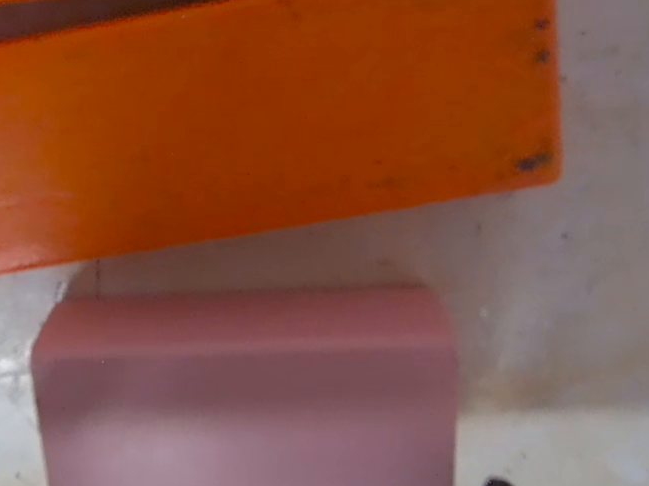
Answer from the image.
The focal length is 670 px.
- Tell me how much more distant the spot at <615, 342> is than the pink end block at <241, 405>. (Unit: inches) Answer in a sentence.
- Taking the pink end block at <241, 405> as the reference, the spot at <615, 342> is farther away by 1.0 in.
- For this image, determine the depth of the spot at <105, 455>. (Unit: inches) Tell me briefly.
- The camera depth at the spot at <105, 455> is 3.7 in.
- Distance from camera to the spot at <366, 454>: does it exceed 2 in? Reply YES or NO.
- YES
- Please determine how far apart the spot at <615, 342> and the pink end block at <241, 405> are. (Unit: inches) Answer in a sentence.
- The distance separating the spot at <615, 342> and the pink end block at <241, 405> is roughly 2.5 in.
